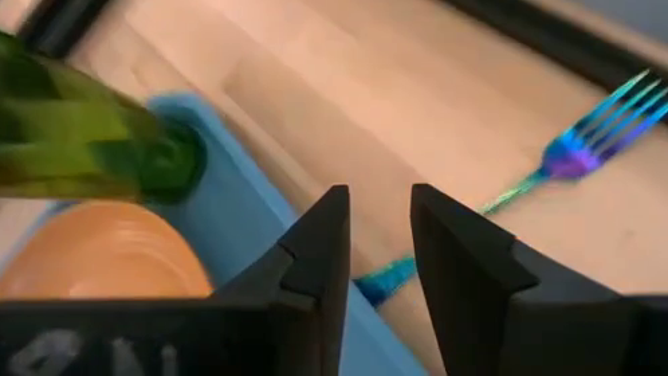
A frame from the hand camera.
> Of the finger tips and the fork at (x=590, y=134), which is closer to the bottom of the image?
the finger tips
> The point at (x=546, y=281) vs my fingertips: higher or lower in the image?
lower
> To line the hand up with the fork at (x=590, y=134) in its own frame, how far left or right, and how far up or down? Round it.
12 centimeters right; 3 centimeters down
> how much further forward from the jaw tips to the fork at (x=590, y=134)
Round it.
12 centimeters
